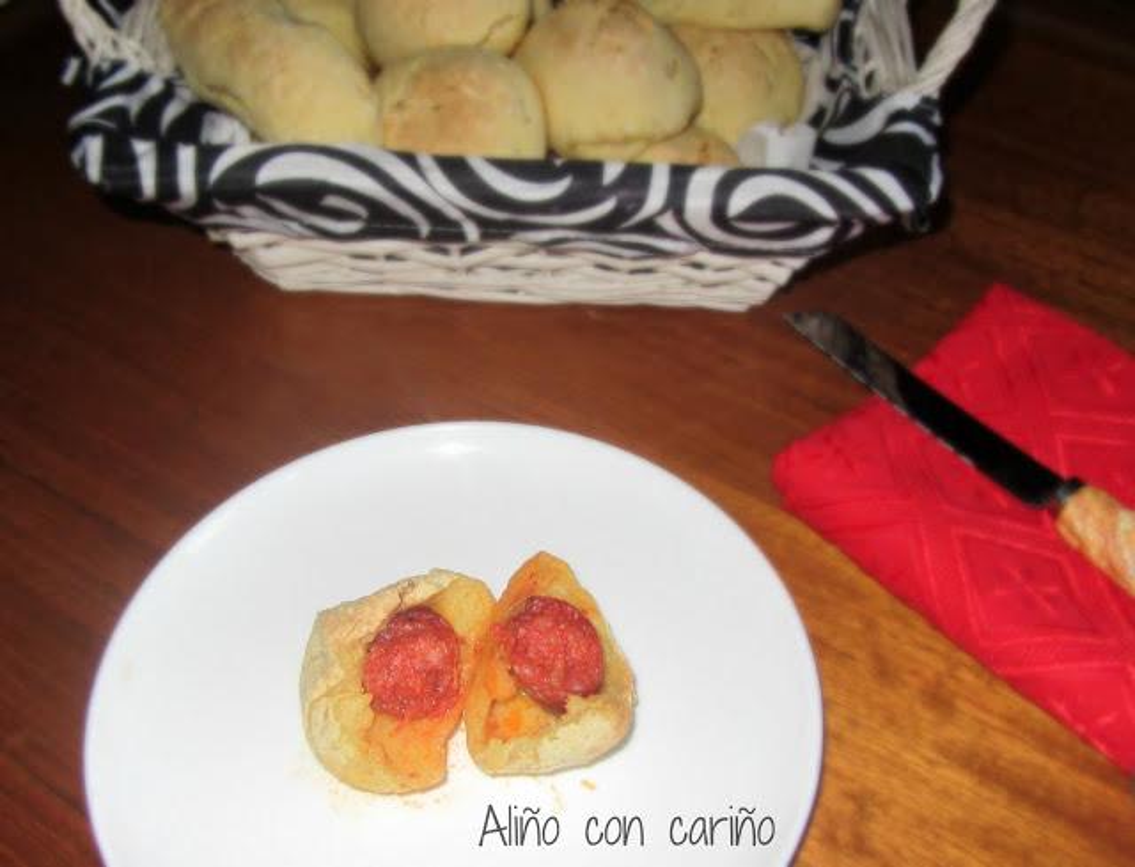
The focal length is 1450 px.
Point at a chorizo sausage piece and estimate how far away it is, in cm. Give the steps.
Pixel: (414, 665)
Edge pixels: (399, 718), (428, 609)
Apparent span = √((428 − 399)² + (718 − 609)²) = 113 px
Real span ≈ 2.9 cm
Depth = focal length × real span ÷ apparent span = 1450 × 2.9 ÷ 113 = 37.2 cm
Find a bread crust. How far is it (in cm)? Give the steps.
Pixel: (520, 715)
Edge pixels: (536, 773), (559, 559)
Apparent span = √((559 − 536)² + (773 − 559)²) = 215 px
Real span ≈ 5.5 cm
Depth = focal length × real span ÷ apparent span = 1450 × 5.5 ÷ 215 = 37.1 cm
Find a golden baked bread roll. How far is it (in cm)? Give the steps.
Pixel: (392, 679)
Edge pixels: (343, 781), (446, 571)
Apparent span = √((446 − 343)² + (781 − 571)²) = 234 px
Real span ≈ 6.0 cm
Depth = focal length × real span ÷ apparent span = 1450 × 6.0 ÷ 234 = 37.2 cm
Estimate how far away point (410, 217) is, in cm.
44.0
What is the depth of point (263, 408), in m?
0.490
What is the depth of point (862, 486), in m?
0.444
